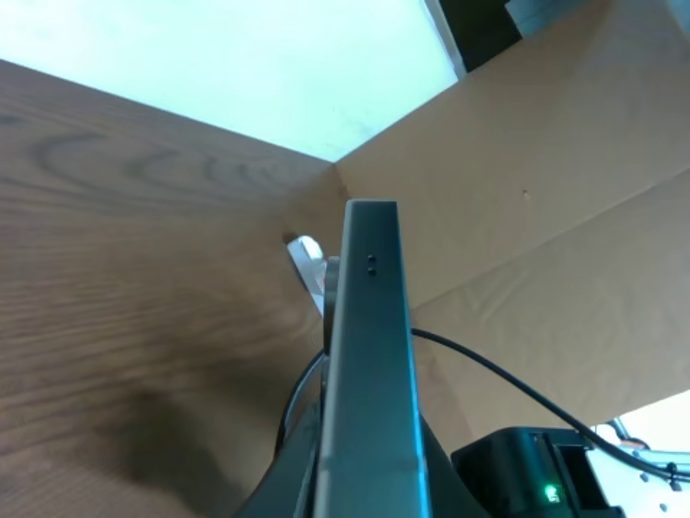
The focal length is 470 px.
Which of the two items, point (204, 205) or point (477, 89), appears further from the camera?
point (477, 89)

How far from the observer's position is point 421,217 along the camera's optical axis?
1123 millimetres

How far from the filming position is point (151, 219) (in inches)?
20.49

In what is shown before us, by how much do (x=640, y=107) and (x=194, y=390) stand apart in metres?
0.991

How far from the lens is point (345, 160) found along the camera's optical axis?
3.907 ft

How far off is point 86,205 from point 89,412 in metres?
0.198

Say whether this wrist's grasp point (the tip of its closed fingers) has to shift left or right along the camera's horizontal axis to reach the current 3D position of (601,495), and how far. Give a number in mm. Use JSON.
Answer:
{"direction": "right", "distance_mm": 144}

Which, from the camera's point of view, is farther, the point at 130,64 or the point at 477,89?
the point at 477,89

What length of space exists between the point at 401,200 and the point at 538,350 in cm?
47.1

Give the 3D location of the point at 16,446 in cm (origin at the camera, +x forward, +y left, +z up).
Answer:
(30.6, 20.7, -11.9)

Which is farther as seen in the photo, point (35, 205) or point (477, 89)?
point (477, 89)

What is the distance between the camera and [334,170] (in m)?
1.189

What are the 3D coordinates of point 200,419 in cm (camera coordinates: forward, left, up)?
(44.2, 13.3, -14.9)

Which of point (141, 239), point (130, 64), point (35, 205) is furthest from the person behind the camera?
point (130, 64)

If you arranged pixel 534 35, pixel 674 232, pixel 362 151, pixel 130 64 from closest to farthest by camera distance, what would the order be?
pixel 130 64 → pixel 674 232 → pixel 534 35 → pixel 362 151

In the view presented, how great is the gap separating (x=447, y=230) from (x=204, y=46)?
0.700 metres

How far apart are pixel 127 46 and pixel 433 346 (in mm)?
870

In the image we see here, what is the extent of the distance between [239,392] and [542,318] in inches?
29.82

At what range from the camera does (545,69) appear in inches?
39.23

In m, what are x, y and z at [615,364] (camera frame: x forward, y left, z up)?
(0.963, -0.584, -0.228)

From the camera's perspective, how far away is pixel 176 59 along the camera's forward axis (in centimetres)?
56.4

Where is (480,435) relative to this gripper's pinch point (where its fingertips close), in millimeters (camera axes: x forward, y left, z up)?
(982, -315, -381)

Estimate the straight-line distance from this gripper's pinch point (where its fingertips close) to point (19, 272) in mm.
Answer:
366

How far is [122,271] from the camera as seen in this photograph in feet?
1.478

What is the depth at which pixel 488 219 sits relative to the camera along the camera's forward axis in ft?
3.483

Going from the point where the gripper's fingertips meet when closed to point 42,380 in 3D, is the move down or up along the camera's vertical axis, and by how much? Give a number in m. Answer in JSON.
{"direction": "down", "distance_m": 0.051}

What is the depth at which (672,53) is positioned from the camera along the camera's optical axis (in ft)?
2.923
